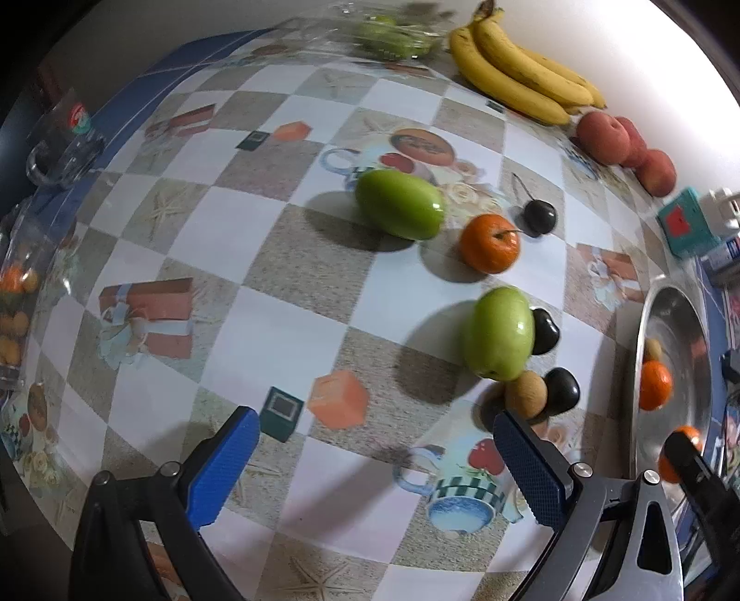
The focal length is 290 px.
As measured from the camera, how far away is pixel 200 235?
15.5cm

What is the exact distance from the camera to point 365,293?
15.6 cm

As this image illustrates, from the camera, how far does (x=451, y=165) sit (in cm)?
18.6

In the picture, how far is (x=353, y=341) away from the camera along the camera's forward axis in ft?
0.489

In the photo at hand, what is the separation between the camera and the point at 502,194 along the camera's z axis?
0.185 metres

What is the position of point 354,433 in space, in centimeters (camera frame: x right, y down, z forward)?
(-1.0, 5.5, 13.7)

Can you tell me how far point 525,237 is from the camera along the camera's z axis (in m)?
0.177

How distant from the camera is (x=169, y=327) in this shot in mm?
139

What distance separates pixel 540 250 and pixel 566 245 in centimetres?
3.3

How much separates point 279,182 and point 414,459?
7.55 inches

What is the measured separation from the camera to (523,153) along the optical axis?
200 millimetres

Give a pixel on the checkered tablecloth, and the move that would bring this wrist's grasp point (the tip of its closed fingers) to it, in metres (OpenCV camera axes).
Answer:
[296,287], offset (-0.043, -0.056, 0.022)

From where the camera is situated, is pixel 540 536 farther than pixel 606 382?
No

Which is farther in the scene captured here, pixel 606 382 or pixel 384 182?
pixel 606 382

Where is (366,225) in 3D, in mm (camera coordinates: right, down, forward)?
(-5, -61, 167)

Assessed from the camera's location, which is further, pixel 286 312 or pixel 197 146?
pixel 197 146

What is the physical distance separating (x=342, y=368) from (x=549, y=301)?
0.144m

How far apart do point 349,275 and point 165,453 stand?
15.5 cm
